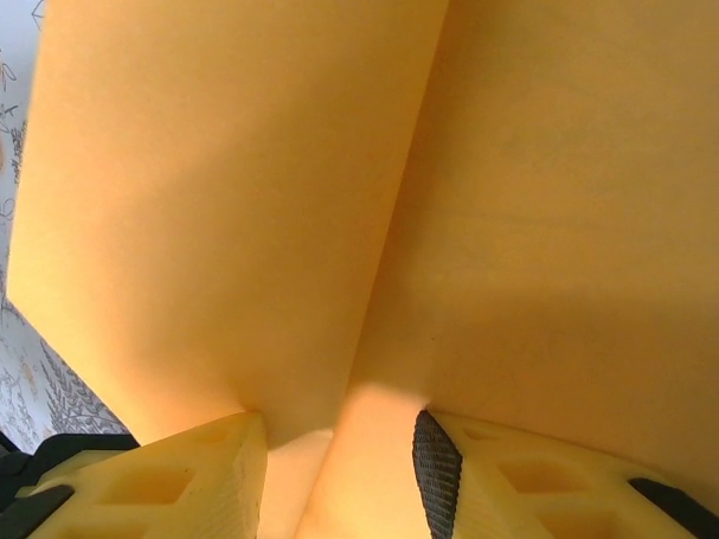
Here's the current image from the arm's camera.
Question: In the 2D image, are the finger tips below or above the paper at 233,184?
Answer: below

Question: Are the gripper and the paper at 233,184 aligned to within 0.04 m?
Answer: no

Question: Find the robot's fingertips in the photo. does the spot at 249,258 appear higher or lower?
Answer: higher

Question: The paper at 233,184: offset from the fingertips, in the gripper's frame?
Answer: 0.020 m left, 0.049 m up and 0.009 m forward

